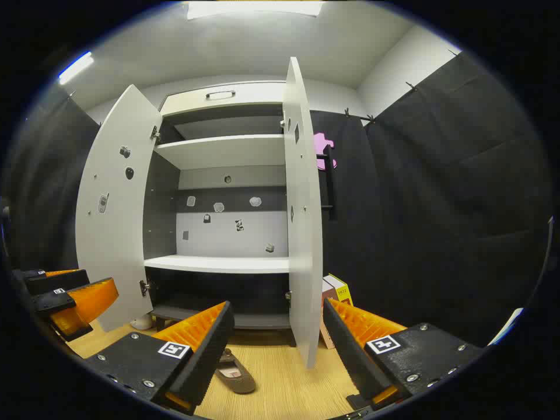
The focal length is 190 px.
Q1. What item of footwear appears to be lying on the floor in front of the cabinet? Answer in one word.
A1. Shoe

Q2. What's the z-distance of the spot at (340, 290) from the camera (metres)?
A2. About 0.507 metres.

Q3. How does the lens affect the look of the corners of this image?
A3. The corners are black because the fisheye-style lens gives a rounded view.

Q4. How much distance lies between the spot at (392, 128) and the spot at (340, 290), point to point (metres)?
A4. About 0.986 metres.

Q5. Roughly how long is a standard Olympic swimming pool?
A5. A standard Olympic swimming pool is 50 metres long.

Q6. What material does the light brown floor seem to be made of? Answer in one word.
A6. Wood

